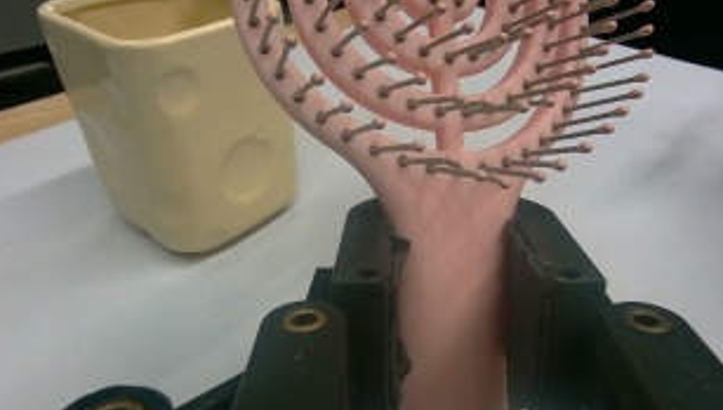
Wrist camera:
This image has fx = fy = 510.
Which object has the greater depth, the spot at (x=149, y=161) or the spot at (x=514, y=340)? spot at (x=149, y=161)
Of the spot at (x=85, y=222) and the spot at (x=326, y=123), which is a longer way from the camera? spot at (x=85, y=222)
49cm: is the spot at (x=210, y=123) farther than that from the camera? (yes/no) no
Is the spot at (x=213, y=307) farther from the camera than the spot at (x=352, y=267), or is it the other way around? spot at (x=213, y=307)
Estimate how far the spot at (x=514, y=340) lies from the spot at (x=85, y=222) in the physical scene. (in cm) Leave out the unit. 26.7
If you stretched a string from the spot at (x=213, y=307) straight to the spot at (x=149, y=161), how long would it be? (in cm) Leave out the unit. 7.0
